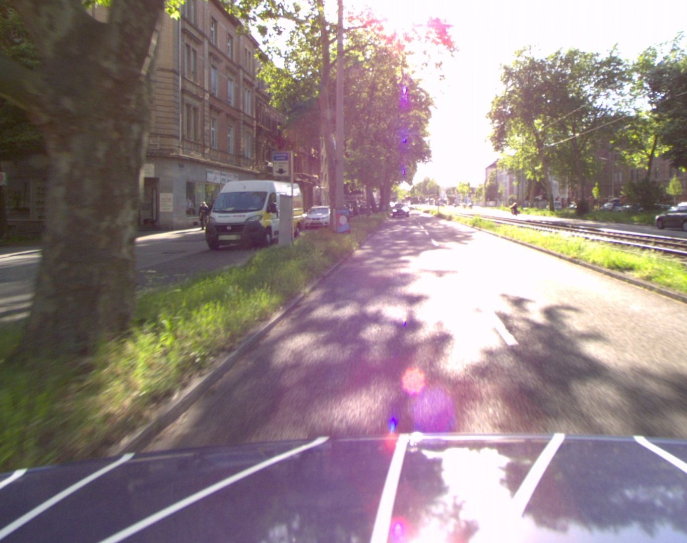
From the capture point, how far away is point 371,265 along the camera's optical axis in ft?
40.2

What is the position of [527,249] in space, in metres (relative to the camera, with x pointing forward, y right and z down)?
(14.03, 5.92, -0.67)

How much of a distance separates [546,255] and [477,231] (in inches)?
420

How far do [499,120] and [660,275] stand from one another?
48331 mm

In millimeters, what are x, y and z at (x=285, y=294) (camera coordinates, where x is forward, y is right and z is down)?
(7905, -899, 336)

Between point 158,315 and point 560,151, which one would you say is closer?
point 158,315

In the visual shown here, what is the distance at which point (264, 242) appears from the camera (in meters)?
16.0

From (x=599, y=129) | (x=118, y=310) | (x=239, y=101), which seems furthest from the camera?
(x=599, y=129)

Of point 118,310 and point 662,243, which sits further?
point 662,243

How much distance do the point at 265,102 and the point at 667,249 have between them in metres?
36.7

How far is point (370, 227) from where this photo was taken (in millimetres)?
23890

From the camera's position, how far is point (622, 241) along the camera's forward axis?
17.2 m

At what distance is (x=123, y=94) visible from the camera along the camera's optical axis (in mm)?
3744

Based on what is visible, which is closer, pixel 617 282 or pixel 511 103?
pixel 617 282

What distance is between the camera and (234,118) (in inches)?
1379

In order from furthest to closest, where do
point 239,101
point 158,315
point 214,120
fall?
point 239,101 → point 214,120 → point 158,315

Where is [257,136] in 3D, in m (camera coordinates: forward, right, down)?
(40.28, -7.34, -11.91)

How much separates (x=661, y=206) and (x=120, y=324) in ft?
146

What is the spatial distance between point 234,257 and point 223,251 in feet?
6.69

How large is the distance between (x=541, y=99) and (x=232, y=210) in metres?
36.9

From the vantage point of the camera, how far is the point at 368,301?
7.96 metres

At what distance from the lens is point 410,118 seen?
50.9m

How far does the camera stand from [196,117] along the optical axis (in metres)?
28.9
